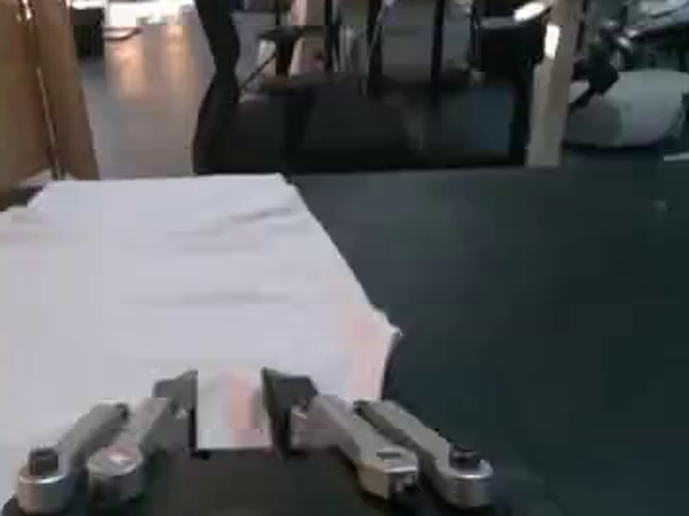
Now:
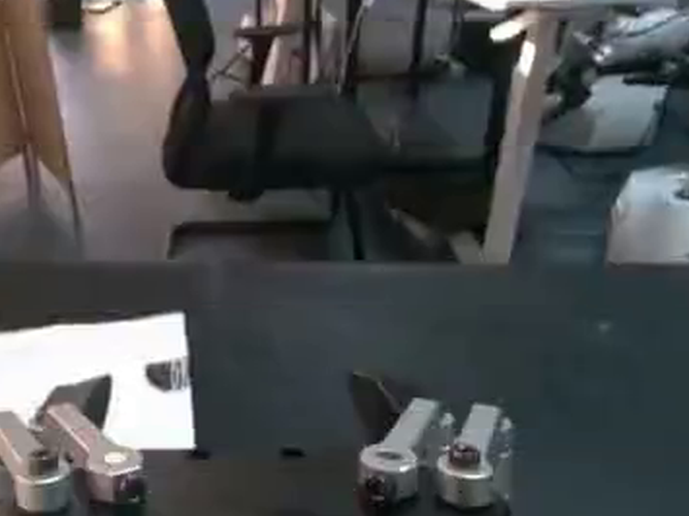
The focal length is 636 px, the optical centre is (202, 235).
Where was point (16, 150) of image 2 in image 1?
[45, 165]
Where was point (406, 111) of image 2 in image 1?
[428, 120]
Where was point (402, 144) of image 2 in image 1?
[427, 148]
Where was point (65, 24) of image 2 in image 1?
[86, 52]
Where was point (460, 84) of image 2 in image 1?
[481, 90]
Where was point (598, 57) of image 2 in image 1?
[623, 40]
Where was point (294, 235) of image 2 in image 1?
hidden
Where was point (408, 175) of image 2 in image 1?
hidden
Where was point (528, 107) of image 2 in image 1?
[556, 87]
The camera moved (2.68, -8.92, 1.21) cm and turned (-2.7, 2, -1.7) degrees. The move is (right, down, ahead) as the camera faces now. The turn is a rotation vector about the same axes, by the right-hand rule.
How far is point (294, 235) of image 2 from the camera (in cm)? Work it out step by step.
In image 1: hidden, so can't triangulate
Depth by eye ~ 210.5 cm
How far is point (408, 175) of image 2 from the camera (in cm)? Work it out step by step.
In image 1: hidden, so can't triangulate
Depth by eye ~ 239.9 cm
